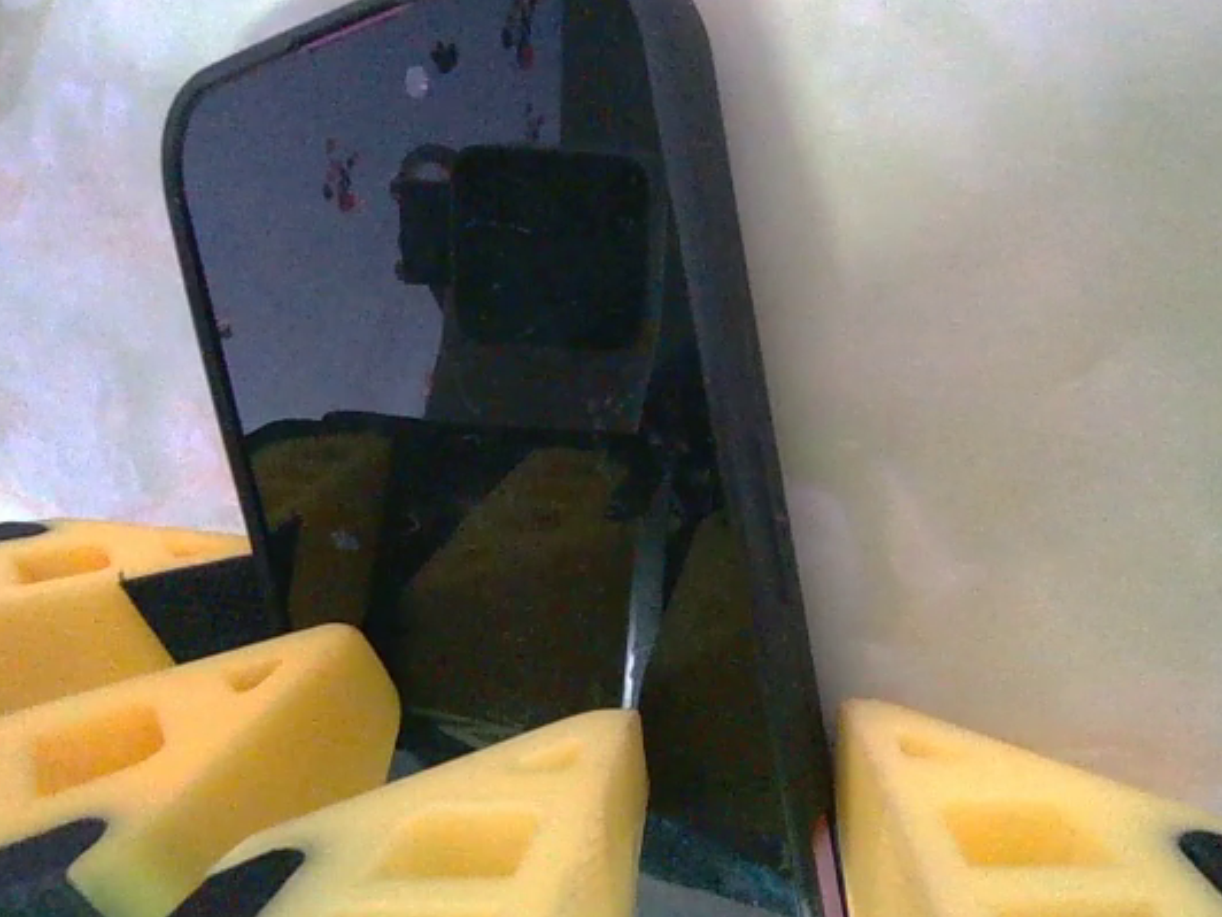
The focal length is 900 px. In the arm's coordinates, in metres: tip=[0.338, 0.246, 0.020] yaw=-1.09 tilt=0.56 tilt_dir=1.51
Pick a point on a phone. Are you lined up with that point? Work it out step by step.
Phone: at (453, 210)
Going straight down, the gripper lands at: (739, 745)
Gap right in the image ≈ -0.026 m
Gap up in the image ≈ 0.055 m
Image right, in the arm's axes = (cos(yaw), sin(yaw)) = (cos(-1.09), sin(-1.09)) = (0.462, -0.887)
Image up, in the arm's axes = (-sin(yaw), cos(yaw)) = (0.887, 0.462)
Move = gap right × image right + gap up × image up = -0.026 × (0.462, -0.887) + 0.055 × (0.887, 0.462) = (0.037, 0.048) m
Target = tip + move = (0.338, 0.246) + (0.037, 0.048) = (0.375, 0.294) m
Distance to move = √(0.037² + 0.048²) = 0.061 m
Lined up (within 0.02 m)? 0.061 ≥ 0.02, so no
